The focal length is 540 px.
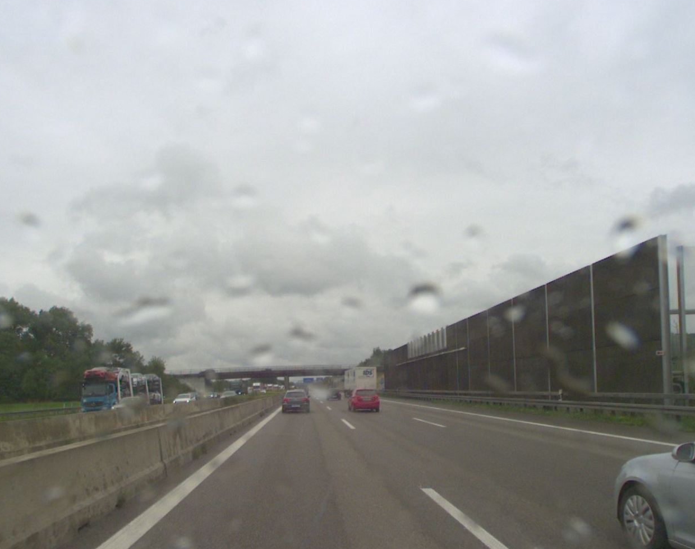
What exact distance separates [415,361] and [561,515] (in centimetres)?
6327

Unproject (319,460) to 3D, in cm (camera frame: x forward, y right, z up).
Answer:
(1079, -58, -378)

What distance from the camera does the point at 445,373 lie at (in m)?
54.0

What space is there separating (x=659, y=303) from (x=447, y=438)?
12.2 metres

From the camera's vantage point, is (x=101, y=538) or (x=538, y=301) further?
(x=538, y=301)

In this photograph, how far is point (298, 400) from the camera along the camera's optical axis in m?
31.1

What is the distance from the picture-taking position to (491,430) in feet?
59.4

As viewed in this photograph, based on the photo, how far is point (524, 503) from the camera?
6.76 meters

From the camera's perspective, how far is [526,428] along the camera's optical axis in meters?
18.9

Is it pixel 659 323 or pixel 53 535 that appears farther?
pixel 659 323

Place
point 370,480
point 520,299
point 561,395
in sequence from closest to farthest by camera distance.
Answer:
point 370,480
point 561,395
point 520,299

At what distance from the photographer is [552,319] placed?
31.9 metres

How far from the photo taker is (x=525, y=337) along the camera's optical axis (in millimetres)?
35330

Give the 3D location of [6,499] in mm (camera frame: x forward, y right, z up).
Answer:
(4046, -2859, -1830)

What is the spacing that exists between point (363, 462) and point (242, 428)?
34.7 ft

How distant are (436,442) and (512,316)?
81.6 ft

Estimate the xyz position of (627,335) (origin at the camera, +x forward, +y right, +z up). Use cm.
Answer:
(2472, 1196, -276)

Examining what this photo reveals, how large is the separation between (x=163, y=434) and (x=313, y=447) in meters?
5.01

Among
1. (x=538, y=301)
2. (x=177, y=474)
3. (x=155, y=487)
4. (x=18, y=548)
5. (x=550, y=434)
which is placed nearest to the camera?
(x=18, y=548)

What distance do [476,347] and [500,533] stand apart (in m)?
40.7

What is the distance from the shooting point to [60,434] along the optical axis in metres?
13.2

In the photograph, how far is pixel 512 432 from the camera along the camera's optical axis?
17413 millimetres

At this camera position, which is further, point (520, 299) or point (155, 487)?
point (520, 299)
